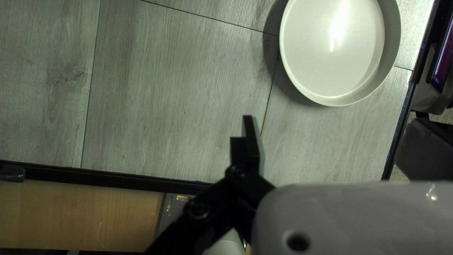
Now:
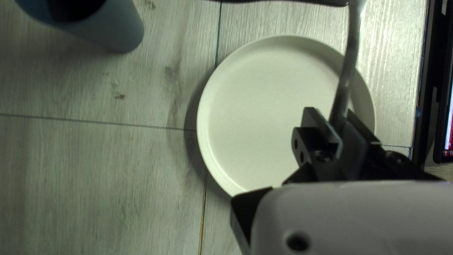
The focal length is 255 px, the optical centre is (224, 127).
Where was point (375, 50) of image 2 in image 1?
out of view
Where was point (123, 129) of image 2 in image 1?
[216, 24]
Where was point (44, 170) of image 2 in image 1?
[147, 50]
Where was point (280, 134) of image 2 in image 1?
[332, 47]
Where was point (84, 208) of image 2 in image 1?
[177, 87]
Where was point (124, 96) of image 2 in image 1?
out of view
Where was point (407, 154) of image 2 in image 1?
[409, 76]
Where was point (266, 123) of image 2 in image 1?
[323, 36]
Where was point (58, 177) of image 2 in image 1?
[159, 58]
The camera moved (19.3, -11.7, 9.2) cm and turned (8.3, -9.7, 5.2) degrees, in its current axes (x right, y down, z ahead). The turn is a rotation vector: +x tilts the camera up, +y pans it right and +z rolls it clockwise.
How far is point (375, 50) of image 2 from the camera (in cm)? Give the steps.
Match in image 1: out of view, so can't triangulate
Estimated depth ~ 37.8 cm
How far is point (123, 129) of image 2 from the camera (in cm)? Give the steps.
Match in image 1: (216, 24)
Lens distortion: small
Without the rotation = (216, 24) rotated by (-8.3, 9.7, -5.2) degrees = (251, 64)
Shift in x = 251 - 123 = 128 px
Pixels from centre = 251 - 224 = 27 px
Depth = (focal length * move right - pixels from centre * move ahead) / shift = (255 * 19.3 - 27 * 9.2) / 128 = (4921.5 - 248.4) / 128 = 4673.1 / 128 = 36.5 cm
